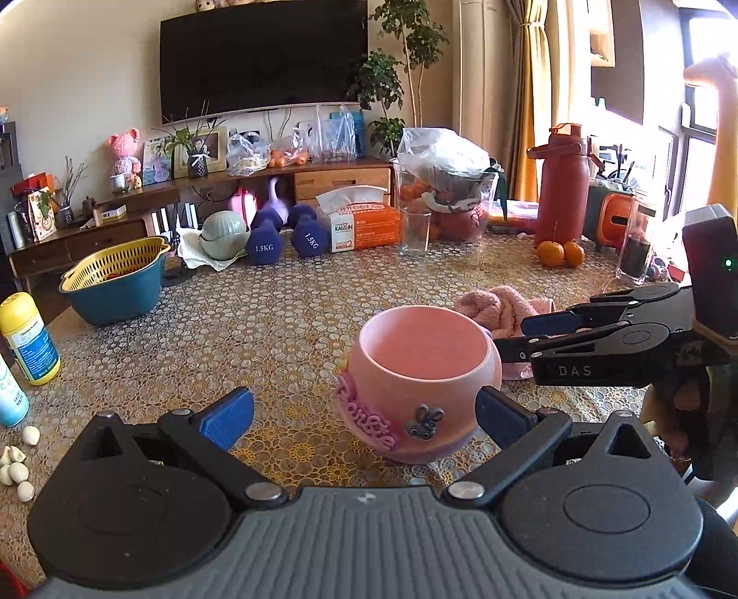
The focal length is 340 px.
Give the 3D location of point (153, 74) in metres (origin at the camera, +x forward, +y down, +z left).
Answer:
(1.401, -1.379, 1.252)

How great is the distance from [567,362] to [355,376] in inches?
4.88

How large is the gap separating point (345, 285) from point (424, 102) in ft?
5.635

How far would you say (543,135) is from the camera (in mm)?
1435

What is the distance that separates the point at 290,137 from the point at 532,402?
1.800 metres

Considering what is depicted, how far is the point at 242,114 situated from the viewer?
1688 mm

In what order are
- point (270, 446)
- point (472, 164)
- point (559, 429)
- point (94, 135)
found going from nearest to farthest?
point (559, 429)
point (270, 446)
point (472, 164)
point (94, 135)

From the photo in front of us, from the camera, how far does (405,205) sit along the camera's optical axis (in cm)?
68.5

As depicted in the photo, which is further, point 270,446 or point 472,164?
point 472,164

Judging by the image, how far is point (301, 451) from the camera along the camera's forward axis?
255mm

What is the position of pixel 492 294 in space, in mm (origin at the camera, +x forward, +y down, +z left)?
(340, -14, -131)

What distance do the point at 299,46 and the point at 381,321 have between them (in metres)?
1.948

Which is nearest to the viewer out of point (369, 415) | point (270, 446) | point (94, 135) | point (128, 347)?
point (369, 415)

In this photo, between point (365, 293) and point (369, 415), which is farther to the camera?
point (365, 293)

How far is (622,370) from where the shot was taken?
5.48 inches

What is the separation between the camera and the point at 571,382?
0.541ft

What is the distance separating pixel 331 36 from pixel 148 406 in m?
1.996

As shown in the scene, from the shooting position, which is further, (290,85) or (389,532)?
(290,85)

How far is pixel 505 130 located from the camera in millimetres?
1575

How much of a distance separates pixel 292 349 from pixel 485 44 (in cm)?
190.6

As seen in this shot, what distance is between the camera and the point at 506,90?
4.836 ft

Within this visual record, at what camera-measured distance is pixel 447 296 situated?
0.471 metres

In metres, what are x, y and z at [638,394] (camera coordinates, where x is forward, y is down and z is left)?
(0.281, 0.095, -0.298)
